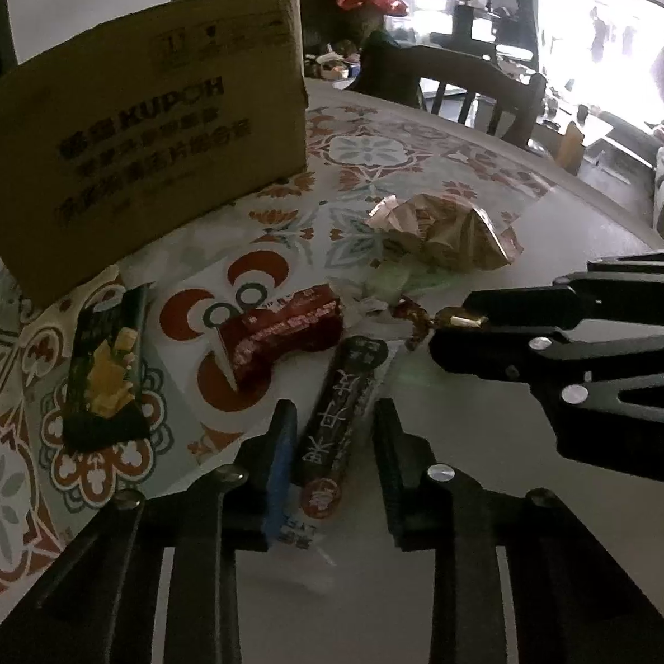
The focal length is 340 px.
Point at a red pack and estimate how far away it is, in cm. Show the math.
Pixel: (282, 334)
Opposite edges: (229, 359), (342, 311)
Size in pixels = sqrt((342 - 229)^2 + (359 - 311)^2) = 123 px
Physical size: about 5.0 cm
Depth = focal length * physical size / size in pixels = 340 * 5.0 / 123 = 13.8 cm
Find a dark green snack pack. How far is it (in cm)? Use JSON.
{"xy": [106, 368], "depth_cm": 13.1}
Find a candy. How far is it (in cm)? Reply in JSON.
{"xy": [450, 320], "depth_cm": 13.2}
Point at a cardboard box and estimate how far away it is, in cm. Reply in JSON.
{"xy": [131, 133], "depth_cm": 14.7}
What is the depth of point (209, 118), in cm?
17.3
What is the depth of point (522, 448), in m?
0.116
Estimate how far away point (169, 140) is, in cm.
16.6
